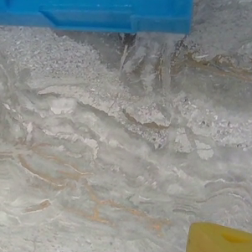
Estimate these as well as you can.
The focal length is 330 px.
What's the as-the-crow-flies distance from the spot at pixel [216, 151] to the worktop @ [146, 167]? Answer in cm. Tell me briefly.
Around 5.6 cm.
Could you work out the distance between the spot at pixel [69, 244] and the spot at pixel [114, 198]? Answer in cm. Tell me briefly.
5.6 cm or so.
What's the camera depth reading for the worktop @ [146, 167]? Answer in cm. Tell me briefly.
27.3 cm or so.
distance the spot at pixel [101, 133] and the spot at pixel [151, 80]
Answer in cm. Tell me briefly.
Estimated: 6.1 cm.
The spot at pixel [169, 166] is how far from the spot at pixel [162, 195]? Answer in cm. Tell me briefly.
Roughly 2.3 cm in a straight line.
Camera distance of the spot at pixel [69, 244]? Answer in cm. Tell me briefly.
Depth: 27.6 cm.
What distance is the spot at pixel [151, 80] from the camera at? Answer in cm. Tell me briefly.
About 27.9 cm.
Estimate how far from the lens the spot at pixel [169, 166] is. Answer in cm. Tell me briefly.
Close to 27.1 cm.
